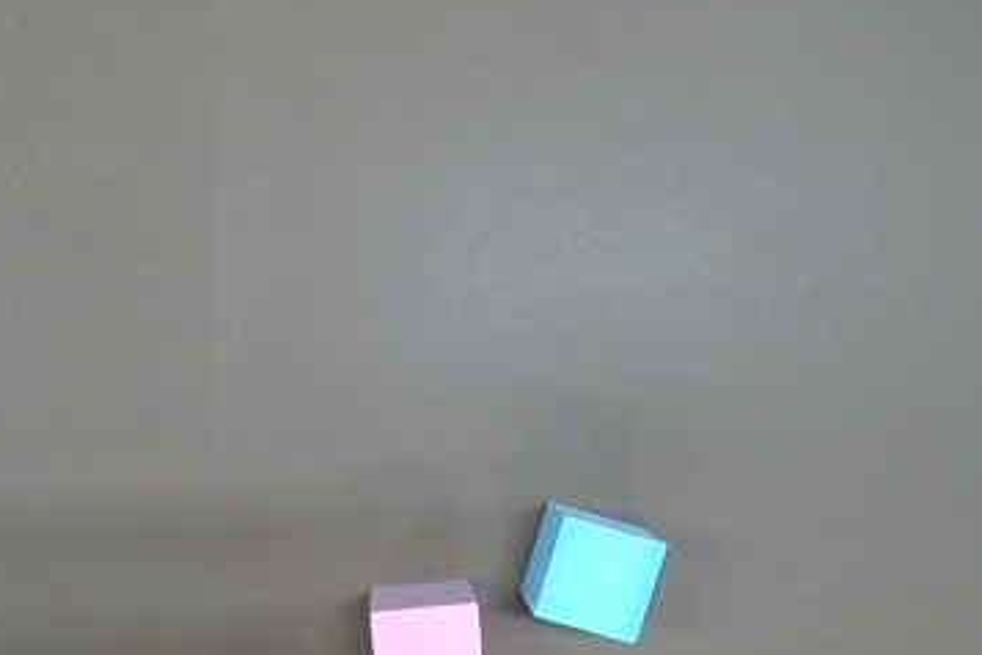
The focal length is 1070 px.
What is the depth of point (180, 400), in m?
0.635
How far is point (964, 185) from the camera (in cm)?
62.7
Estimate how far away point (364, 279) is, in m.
0.629
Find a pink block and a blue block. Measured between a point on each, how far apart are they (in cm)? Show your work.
Pink block: at (424, 648), depth ≈ 59.1 cm
Blue block: at (595, 571), depth ≈ 59.1 cm
Difference across the image ≈ 10.4 cm
Depth difference = 59.1 - 59.1 = 0.0 cm
Total distance = √(difference across the image² + depth difference²) = √(10.4² + 0.0²) = 10.4 cm
